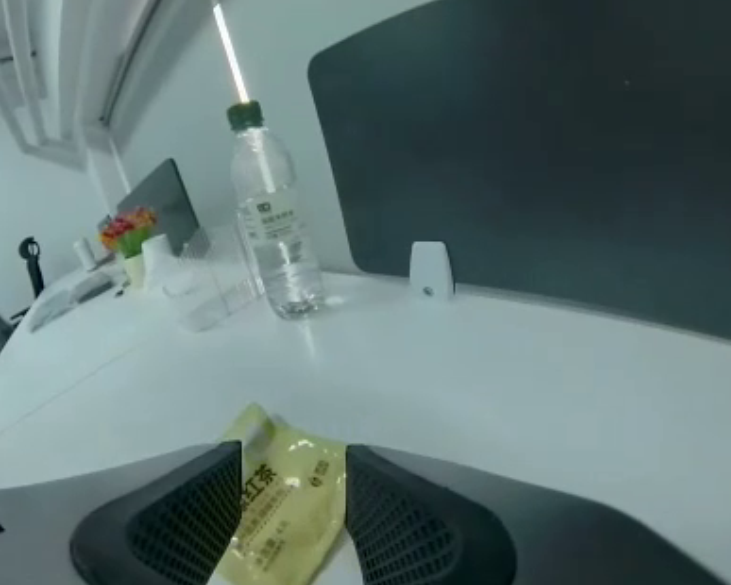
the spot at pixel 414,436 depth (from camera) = 16 centimetres
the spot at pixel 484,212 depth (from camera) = 23 centimetres
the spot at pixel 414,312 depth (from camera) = 27 centimetres
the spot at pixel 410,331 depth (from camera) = 25 centimetres
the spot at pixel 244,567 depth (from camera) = 9 centimetres
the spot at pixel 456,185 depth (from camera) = 23 centimetres
